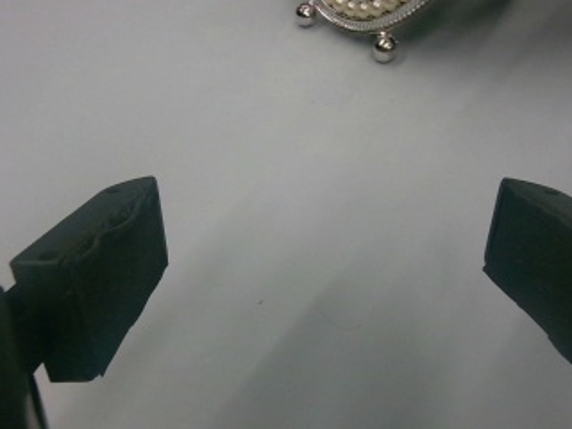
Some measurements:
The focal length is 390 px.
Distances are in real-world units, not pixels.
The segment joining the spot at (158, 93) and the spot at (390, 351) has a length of 17.7 centimetres.
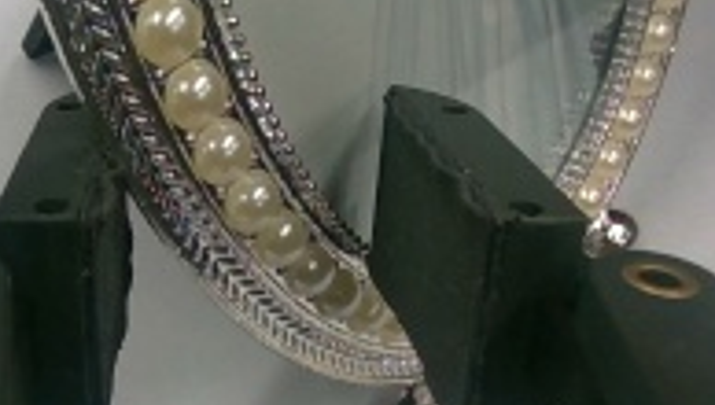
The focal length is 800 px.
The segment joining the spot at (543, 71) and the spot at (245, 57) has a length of 7.7 centimetres.
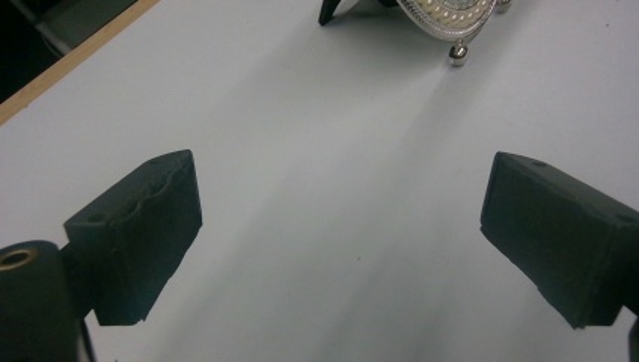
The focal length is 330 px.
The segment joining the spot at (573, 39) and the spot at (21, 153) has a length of 40.3 centimetres.
